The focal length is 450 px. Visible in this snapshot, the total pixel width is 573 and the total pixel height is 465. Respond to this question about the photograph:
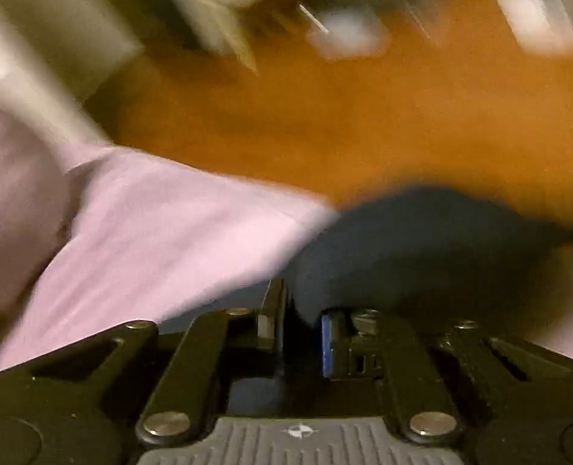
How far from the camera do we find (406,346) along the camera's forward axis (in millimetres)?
81

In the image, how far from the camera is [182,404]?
0.07m

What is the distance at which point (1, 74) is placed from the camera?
63.80 inches

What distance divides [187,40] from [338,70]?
0.88 meters

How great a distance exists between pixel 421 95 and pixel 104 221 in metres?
0.99

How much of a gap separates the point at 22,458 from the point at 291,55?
1.85 meters

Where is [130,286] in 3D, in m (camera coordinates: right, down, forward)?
(-0.137, 0.050, 0.383)

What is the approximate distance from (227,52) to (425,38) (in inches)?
36.80

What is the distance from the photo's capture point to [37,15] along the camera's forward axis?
2823 mm

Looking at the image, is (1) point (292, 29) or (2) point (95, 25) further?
(2) point (95, 25)

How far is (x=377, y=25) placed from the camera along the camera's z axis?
4.880 feet

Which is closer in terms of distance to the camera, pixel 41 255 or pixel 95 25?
pixel 41 255

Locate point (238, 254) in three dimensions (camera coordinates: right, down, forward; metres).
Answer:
(-0.034, 0.016, 0.321)

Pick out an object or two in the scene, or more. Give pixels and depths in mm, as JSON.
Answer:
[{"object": "orange-brown floor", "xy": [415, 114], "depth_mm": 1171}]

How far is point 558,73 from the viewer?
1006 mm

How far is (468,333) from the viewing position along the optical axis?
0.275 feet

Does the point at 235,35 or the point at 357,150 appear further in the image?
the point at 235,35

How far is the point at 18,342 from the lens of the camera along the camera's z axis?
17.76 inches
